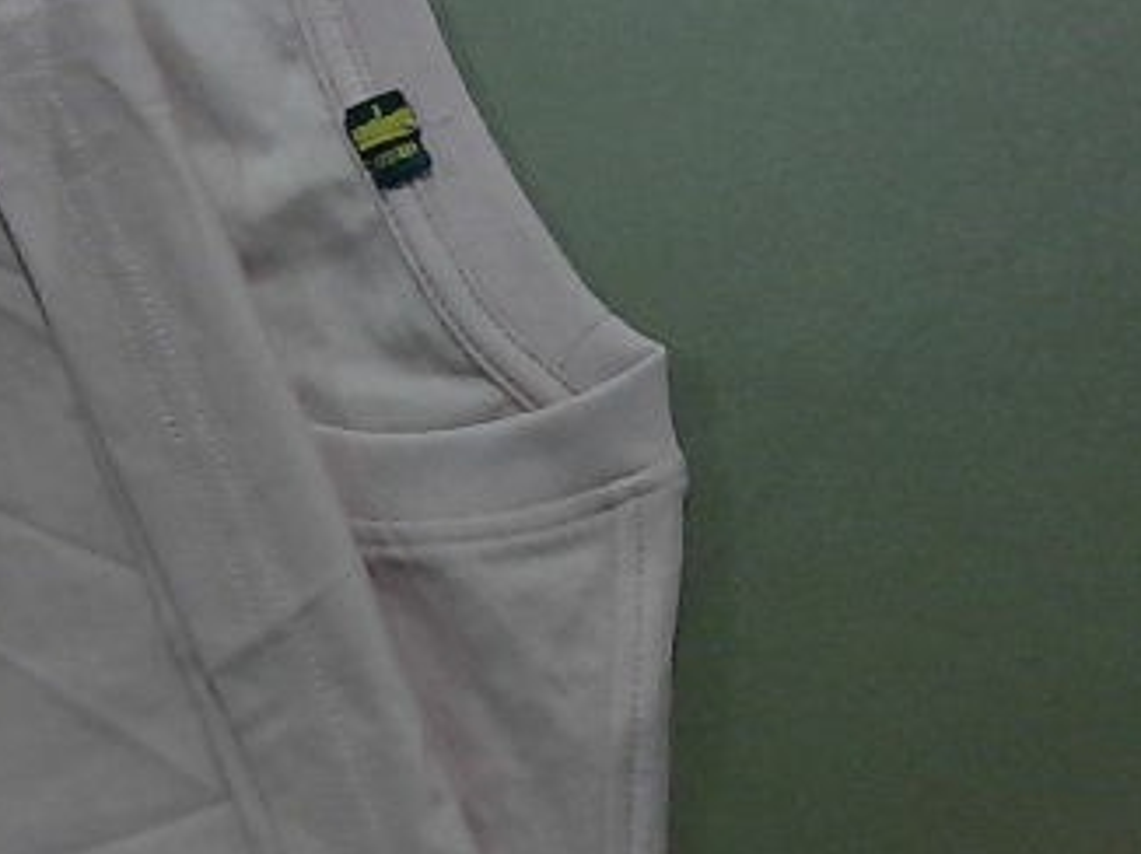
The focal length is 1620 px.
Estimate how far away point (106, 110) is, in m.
0.30
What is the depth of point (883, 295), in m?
0.28
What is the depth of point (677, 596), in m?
0.28
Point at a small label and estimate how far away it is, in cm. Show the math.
Position in the image: (383, 127)
Edge pixels: (371, 98), (405, 179)
Apparent span = √((405 − 371)² + (179 − 98)²) = 88 px
True span ≈ 1.7 cm
Distance from the camera = focal length × true span ÷ apparent span = 1620 × 1.7 ÷ 88 = 31.3 cm
